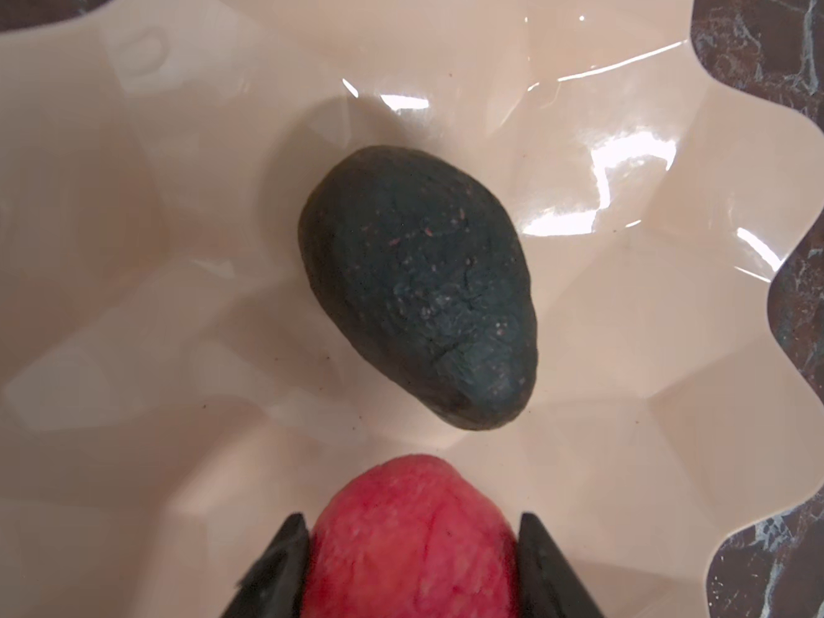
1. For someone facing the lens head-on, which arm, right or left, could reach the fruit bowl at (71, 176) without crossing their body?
right
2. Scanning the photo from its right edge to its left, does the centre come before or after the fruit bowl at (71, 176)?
before
